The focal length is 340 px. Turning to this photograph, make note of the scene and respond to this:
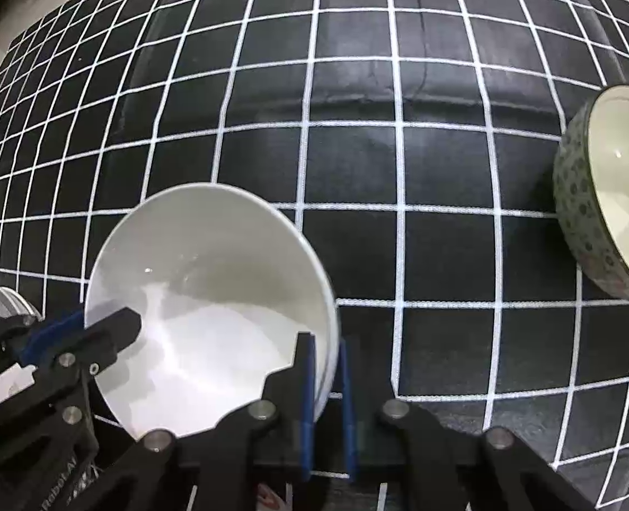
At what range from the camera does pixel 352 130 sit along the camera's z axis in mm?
178

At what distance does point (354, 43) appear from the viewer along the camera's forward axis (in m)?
0.19

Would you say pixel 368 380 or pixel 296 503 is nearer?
pixel 368 380

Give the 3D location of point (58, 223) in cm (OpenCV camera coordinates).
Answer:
(-20.1, -2.5, 20.9)

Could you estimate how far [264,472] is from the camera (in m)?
0.07

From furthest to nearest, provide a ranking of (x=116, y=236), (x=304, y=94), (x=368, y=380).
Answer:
1. (x=304, y=94)
2. (x=116, y=236)
3. (x=368, y=380)

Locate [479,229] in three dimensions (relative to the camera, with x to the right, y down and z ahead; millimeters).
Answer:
(85, -14, 161)

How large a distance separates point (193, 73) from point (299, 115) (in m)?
0.09

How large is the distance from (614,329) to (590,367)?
0.03 meters

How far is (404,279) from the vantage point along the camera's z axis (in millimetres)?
165

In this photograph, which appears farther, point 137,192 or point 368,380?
point 137,192

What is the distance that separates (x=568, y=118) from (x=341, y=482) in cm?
25.8

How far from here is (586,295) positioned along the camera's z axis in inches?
5.74

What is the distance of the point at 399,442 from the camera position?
2.80 inches

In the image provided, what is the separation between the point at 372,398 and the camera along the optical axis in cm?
8.7

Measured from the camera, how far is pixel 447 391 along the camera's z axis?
154 millimetres

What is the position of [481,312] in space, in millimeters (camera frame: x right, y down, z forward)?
(85, 29, 156)

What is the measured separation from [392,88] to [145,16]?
0.24 meters

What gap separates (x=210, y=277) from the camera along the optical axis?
0.16 meters

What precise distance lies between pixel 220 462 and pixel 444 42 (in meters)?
0.24

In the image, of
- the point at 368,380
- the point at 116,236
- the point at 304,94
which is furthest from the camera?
the point at 304,94

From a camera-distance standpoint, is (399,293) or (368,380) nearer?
(368,380)

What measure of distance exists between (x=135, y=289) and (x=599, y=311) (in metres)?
0.25
